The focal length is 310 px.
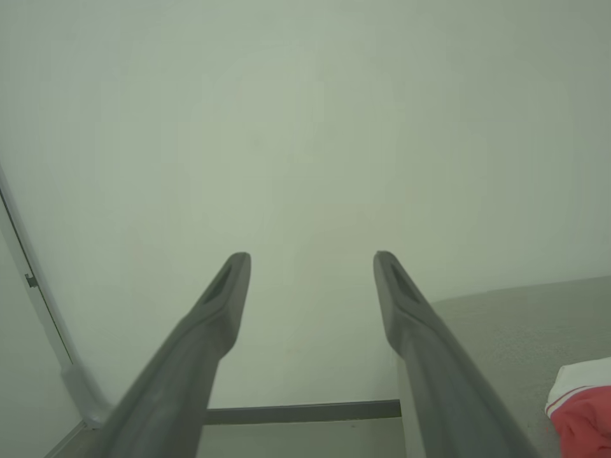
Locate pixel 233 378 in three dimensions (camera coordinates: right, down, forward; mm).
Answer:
(-177, 368, 749)

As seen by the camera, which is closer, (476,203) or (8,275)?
(476,203)

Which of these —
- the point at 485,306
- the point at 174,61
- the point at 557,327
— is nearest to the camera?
the point at 557,327

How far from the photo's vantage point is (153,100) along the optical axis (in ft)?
2.08

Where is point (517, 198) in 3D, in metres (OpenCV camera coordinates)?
(0.373, -0.054, 0.523)

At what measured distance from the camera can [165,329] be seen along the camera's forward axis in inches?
29.78

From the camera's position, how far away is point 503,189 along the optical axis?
0.53m

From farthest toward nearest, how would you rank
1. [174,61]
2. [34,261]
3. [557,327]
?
[34,261], [174,61], [557,327]

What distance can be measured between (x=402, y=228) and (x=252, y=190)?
30.3 centimetres

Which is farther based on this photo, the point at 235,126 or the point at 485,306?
the point at 235,126

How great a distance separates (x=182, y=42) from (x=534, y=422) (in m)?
0.75

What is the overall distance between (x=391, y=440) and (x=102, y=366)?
768 millimetres

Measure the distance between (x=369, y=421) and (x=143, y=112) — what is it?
0.83m

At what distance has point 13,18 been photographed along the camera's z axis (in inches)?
25.63

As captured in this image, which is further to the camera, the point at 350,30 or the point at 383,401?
the point at 383,401

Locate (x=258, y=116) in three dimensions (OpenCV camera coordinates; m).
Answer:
(-0.086, -0.206, 0.595)

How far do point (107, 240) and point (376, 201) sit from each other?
0.61 m

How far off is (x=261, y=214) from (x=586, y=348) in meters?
0.54

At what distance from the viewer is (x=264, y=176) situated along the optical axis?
62.0 cm

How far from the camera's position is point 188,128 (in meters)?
0.63

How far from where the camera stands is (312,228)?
24.47 inches

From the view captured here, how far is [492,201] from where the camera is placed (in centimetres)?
53.4

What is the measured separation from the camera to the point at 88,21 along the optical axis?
62.1 centimetres
